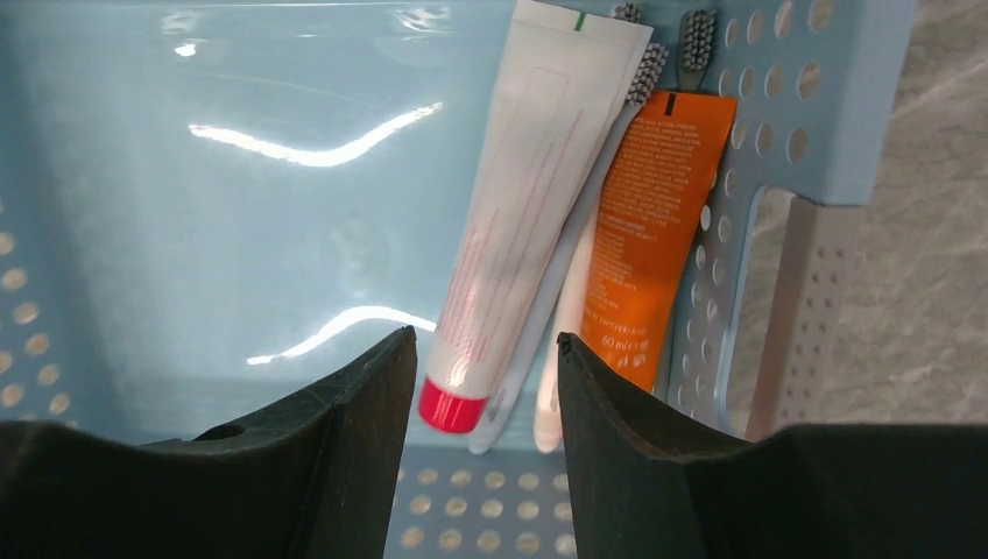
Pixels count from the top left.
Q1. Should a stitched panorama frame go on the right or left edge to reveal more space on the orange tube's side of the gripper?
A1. Right.

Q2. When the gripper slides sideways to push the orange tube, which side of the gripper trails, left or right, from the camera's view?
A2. Left.

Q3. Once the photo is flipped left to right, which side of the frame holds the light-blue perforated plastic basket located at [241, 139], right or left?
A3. Right.

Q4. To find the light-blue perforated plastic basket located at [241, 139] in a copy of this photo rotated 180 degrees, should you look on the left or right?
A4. Right.

